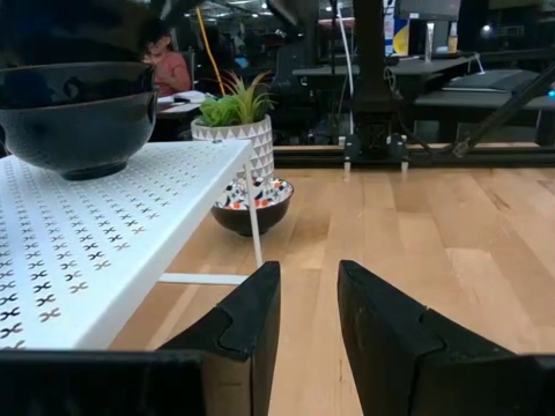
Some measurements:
- I want to know how far the point at (518, 257) is from the camera. [centimeters] Number only.
= 41.1
- Could you check which is nearer to the camera, the point at (427, 134) or the point at (161, 316)?
= point at (161, 316)
- Estimate how far the point at (209, 220) lies from the point at (152, 215) in the physical scene. [centimeters] Number only.
= 35.0
- I'd like to know the distance between the point at (161, 316) and the point at (427, 134). [centimeters] Number only.
= 91.8
- Between the point at (177, 71) and the point at (113, 317), what's the distance, in centimeters? Number only.
= 278.2
- Checking: how far is the point at (209, 220) from my camera right now, in centimeters? Number only.
= 54.9
- closest to cam between the point at (113, 317) and the point at (152, 215)?
= point at (113, 317)
